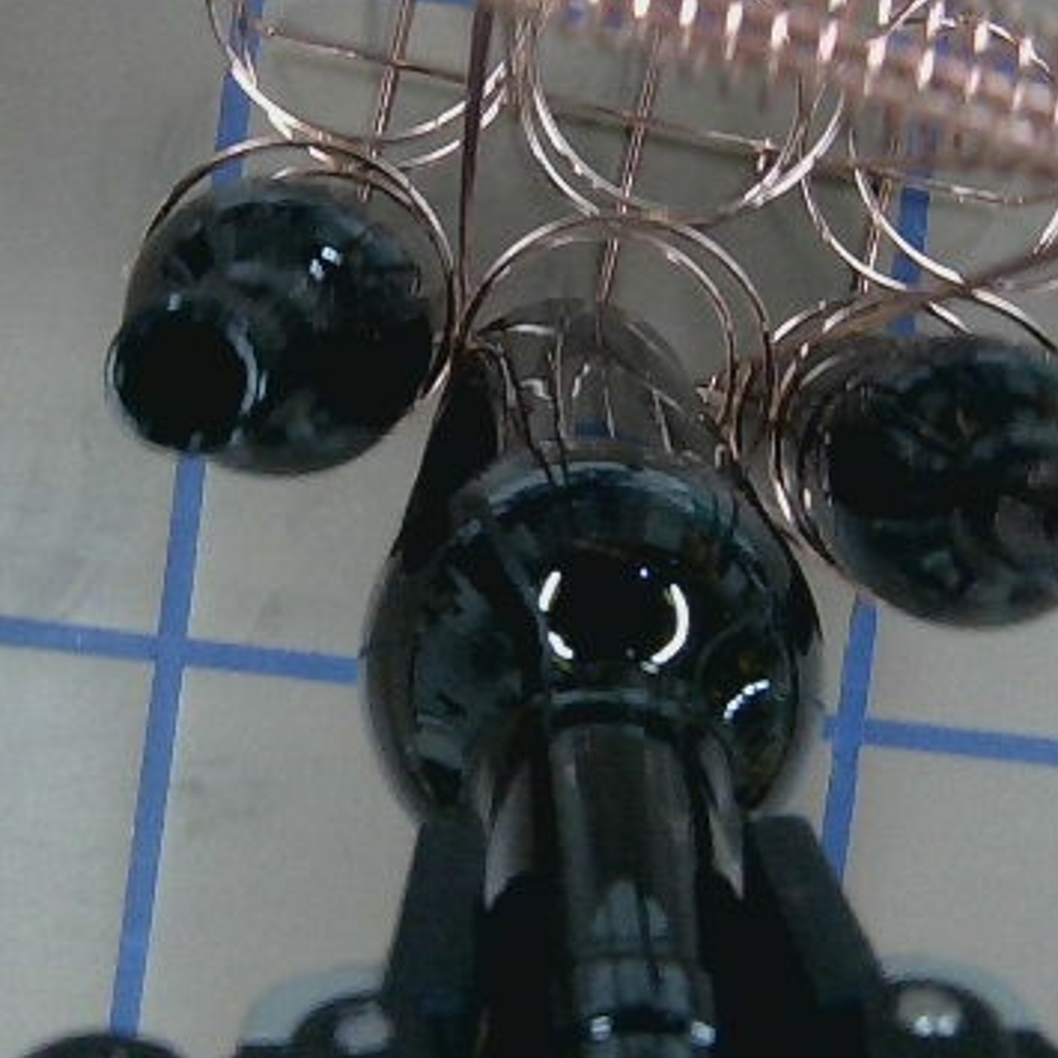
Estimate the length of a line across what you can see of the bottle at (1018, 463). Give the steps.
Real size ~ 6.3 cm
Endpoints: (1013, 619), (1022, 345)
Apparent size = sqrt((1022 - 1013)**2 + (619 - 345)**2) = 274 px
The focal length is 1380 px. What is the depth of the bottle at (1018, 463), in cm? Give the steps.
Distance from the camera = focal length * real size / apparent size = 1380 * 6.3 / 274 = 31.7 cm
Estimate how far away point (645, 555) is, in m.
0.191
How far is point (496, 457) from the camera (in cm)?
21.7
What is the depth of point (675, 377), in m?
0.297
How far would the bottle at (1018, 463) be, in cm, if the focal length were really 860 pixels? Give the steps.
Distance from the camera = focal length * real size / apparent size = 860 * 6.3 / 274 = 19.8 cm
